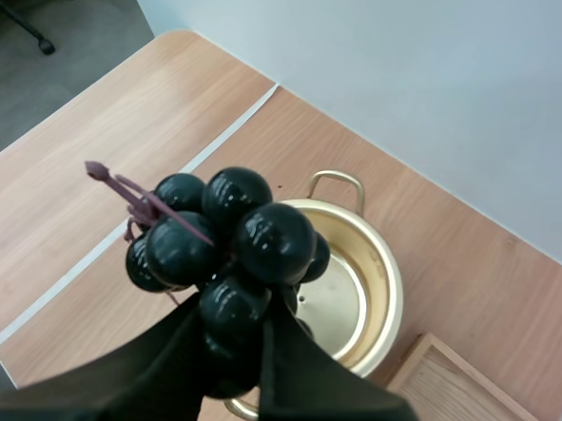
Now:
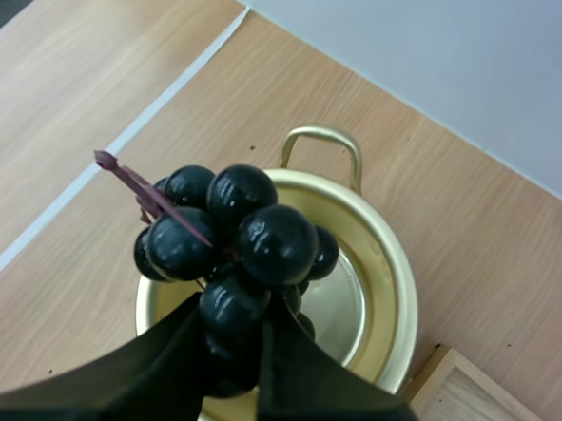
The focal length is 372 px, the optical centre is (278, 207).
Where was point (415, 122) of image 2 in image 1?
[401, 172]
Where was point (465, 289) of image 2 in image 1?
[439, 294]
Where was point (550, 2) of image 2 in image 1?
[478, 101]
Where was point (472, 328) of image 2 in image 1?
[444, 322]
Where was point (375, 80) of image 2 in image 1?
[372, 140]
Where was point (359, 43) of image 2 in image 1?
[361, 114]
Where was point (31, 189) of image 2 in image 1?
[105, 212]
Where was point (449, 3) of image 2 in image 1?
[421, 95]
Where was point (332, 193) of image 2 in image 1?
[343, 216]
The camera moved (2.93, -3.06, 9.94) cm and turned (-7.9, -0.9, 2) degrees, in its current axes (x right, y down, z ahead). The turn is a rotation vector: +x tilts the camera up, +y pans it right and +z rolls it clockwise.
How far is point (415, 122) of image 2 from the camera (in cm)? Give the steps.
Same point in image 1: (401, 172)
Lens distortion: small
Without the rotation = (401, 172) rotated by (7.9, 0.9, -2) degrees = (408, 114)
Parallax in y = 114 − 122 = -8 px, too small to triangulate
Depth ≈ 31.8 cm
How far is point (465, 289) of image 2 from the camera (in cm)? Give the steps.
Same point in image 1: (439, 294)
Lens distortion: small
Without the rotation = (439, 294) rotated by (7.9, 0.9, -2) degrees = (444, 236)
Parallax in y = 236 − 289 = -53 px
Pixels from centre = 236 − 207 = 29 px
Depth = (focal length × move down − pixels from centre × move ahead) / parallax = (372 × (-3.06) − 29 × 9.94) / (-53) = (-1138.32 − 288.26) / (-53) = -1426.58 / (-53) = 26.9 cm
